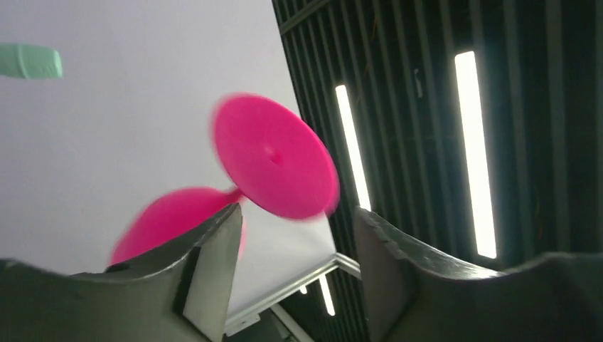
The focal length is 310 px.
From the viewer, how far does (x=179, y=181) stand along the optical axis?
0.78 metres

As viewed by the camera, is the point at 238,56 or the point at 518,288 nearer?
the point at 518,288

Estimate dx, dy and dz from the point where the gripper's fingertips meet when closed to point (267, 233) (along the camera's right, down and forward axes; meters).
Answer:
(-0.099, 0.165, 0.764)

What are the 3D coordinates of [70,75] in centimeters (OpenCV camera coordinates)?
(-49.8, -20.6, 65.5)

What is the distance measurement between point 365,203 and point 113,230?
2.25 m

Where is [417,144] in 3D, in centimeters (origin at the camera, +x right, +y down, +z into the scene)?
(78.6, -18.5, 206.9)

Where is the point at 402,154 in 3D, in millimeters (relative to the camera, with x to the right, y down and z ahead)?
(734, -121, 2218)

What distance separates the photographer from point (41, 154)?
63.7 centimetres

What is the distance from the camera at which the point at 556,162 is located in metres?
1.44

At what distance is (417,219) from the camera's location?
91.62 inches

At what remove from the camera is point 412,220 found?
236.4cm

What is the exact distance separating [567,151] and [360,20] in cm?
140.9

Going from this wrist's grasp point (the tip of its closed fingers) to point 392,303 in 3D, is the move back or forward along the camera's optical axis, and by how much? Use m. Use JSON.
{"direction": "back", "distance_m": 0.066}

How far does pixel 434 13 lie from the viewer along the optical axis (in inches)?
68.56

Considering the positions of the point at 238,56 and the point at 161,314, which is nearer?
the point at 161,314

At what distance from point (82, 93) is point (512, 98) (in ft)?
5.70

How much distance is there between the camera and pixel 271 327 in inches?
43.33

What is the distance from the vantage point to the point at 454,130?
1.86 meters

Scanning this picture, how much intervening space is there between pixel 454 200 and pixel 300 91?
1.71m

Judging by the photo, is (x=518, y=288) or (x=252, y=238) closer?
(x=518, y=288)

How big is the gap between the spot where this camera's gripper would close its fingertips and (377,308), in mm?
63

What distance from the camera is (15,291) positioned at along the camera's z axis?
1.38 inches

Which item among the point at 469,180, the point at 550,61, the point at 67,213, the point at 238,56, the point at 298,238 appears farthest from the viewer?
the point at 469,180

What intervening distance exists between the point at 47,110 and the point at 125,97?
15.0cm

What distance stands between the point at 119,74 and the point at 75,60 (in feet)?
0.28

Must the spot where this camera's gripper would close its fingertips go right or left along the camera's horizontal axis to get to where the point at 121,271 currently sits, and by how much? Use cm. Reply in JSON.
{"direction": "left", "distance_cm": 3.6}

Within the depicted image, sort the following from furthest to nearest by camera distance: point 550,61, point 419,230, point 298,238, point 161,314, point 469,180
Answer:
point 419,230 > point 469,180 > point 550,61 > point 298,238 > point 161,314
